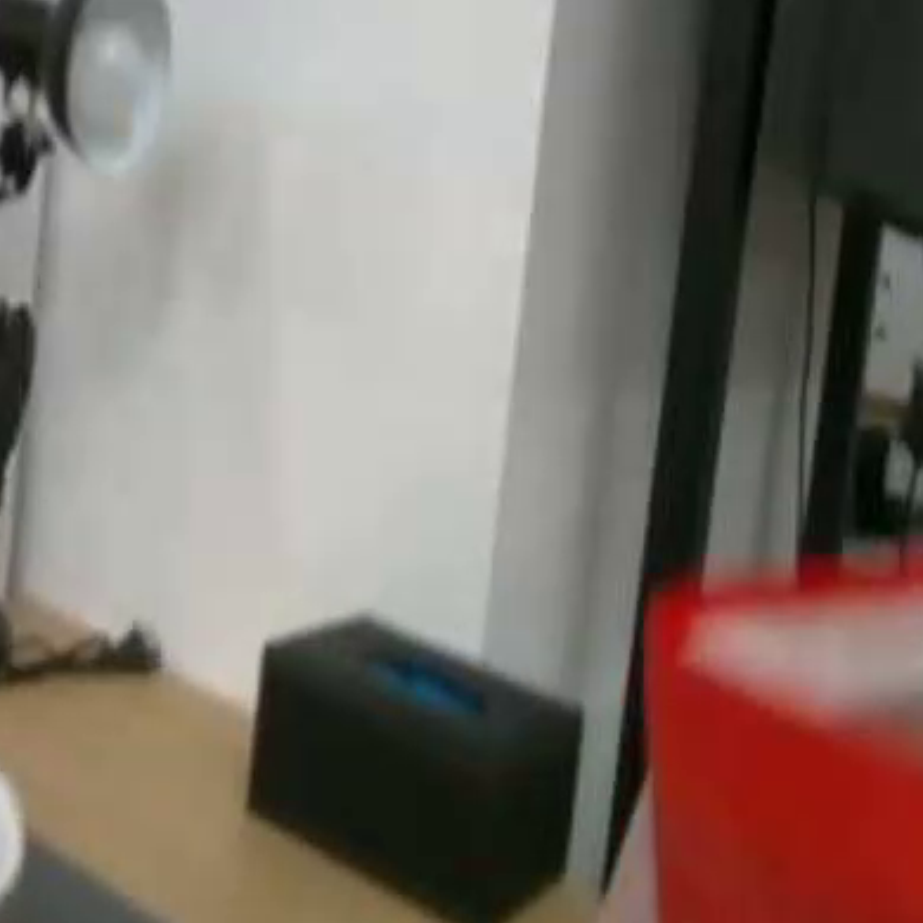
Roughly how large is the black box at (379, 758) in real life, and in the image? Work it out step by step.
True span ~ 22.7 cm
Edge pixels: (259, 705), (567, 841)
Span in pixels = sqrt((567 - 259)**2 + (841 - 705)**2) = 337 px
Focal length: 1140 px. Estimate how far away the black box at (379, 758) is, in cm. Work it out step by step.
Distance = focal length * true span / span in pixels = 1140 * 22.7 / 337 = 76.8 cm
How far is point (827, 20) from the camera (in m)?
0.797
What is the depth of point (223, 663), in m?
1.006
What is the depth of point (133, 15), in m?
0.868
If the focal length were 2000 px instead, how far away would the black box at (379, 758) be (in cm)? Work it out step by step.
Distance = focal length * true span / span in pixels = 2000 * 22.7 / 337 = 134.7 cm
